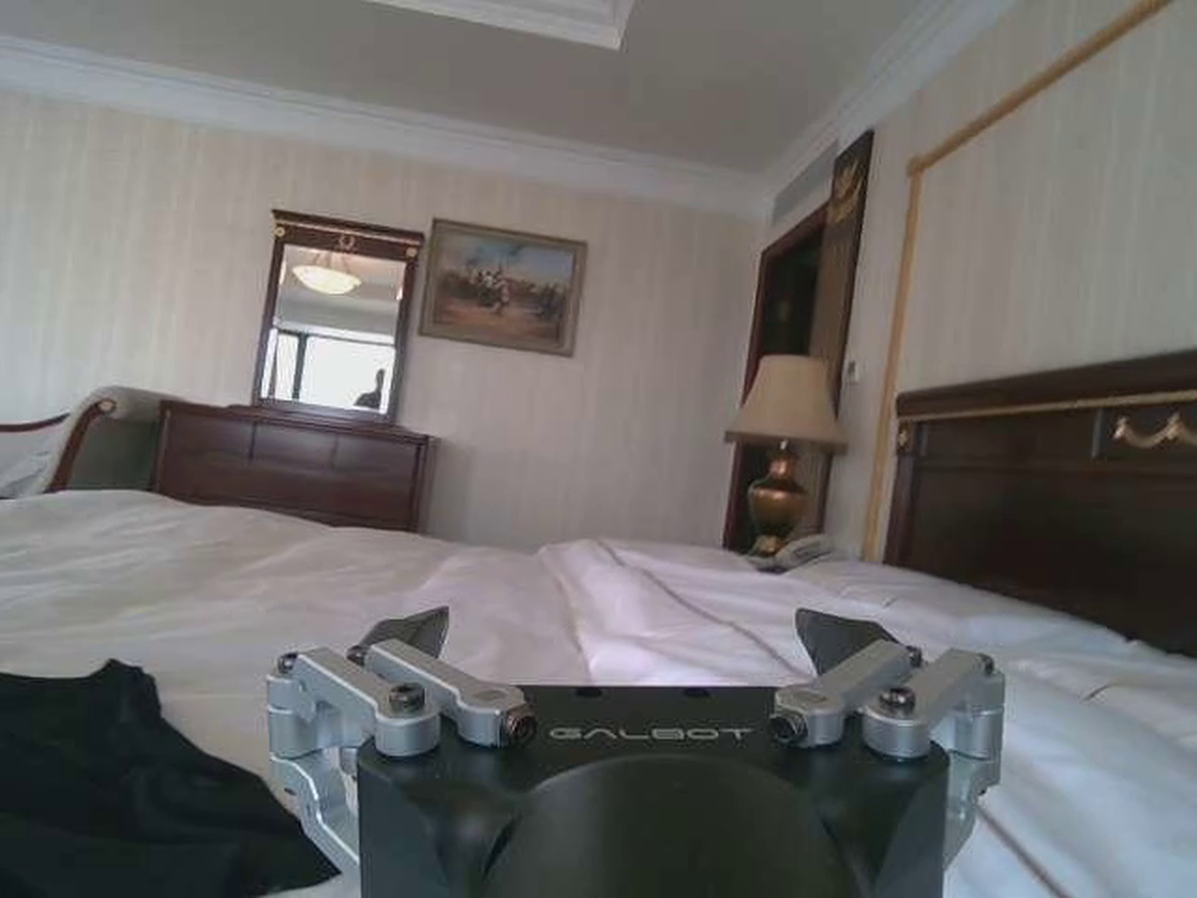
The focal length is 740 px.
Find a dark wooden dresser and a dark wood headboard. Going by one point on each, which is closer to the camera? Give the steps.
Dark wooden dresser: pixel (339, 472), depth ≈ 319.8 cm
Dark wood headboard: pixel (1044, 487), depth ≈ 157.9 cm
Comparison: 157.9 < 319.8
Answer: dark wood headboard
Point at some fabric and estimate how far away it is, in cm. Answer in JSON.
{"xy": [115, 805], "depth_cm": 42.4}
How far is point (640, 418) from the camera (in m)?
3.82
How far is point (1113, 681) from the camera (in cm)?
86.5
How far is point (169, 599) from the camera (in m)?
0.88
